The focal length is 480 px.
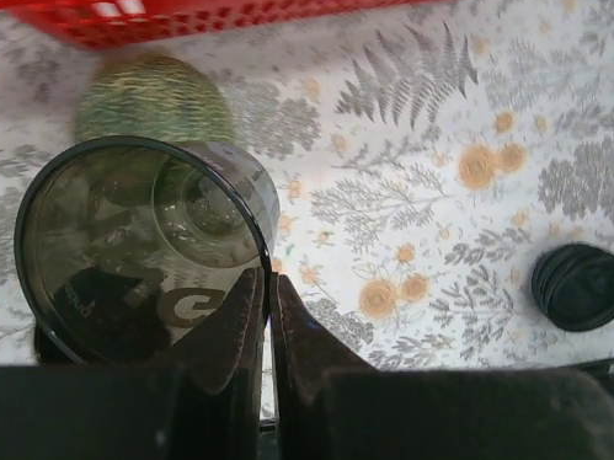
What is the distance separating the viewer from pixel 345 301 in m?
0.491

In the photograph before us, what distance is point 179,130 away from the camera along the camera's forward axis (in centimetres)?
31.4

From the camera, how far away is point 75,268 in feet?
0.598

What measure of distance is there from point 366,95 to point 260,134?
0.366ft

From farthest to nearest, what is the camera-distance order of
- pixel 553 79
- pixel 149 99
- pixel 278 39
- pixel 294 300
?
pixel 553 79, pixel 278 39, pixel 149 99, pixel 294 300

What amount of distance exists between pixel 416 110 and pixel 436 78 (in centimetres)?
3.8

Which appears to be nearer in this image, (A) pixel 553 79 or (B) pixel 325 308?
(B) pixel 325 308

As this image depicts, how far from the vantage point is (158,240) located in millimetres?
220

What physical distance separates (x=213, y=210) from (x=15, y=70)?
28.4cm

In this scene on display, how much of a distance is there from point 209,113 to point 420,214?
0.850ft

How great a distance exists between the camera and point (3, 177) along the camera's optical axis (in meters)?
0.391

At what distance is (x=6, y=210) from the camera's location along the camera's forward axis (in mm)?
395

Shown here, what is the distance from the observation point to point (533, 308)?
21.82 inches

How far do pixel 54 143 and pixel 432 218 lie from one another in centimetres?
36.8

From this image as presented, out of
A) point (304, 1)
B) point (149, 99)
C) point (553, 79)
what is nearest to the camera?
point (149, 99)

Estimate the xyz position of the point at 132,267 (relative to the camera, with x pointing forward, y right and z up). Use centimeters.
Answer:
(20.6, -7.6, -1.6)

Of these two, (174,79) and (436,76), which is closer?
(174,79)

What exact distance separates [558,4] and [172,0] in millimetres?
428

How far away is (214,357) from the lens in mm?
80

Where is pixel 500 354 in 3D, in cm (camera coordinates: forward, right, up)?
(54.9, 21.3, -13.8)

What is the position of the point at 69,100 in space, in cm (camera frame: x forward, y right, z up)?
(39.8, -20.4, 11.2)

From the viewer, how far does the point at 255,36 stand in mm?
436
